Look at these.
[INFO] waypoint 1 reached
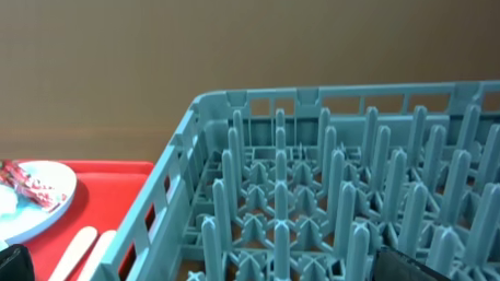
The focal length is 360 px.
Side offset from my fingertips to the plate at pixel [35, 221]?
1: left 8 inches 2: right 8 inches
1
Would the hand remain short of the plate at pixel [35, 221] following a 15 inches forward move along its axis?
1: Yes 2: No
2
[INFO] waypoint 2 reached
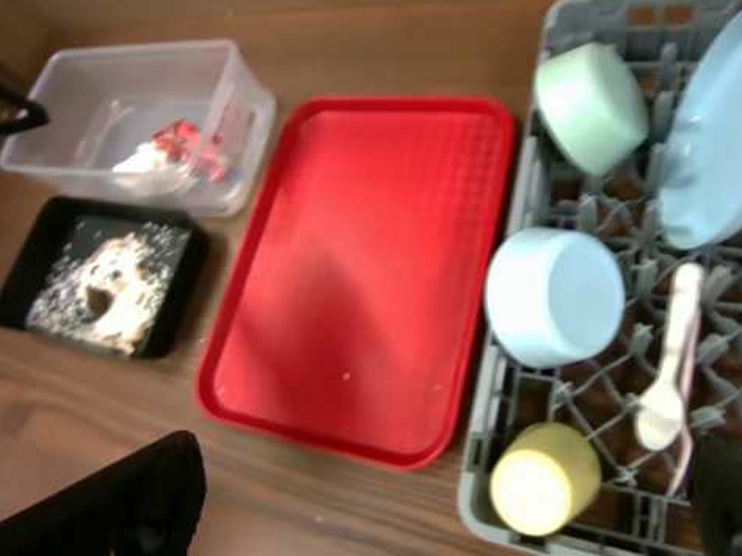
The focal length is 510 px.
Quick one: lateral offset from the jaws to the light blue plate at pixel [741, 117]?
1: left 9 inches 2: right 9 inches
2
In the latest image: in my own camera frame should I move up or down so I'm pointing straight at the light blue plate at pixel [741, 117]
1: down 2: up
2
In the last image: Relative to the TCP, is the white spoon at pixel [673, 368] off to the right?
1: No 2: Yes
2
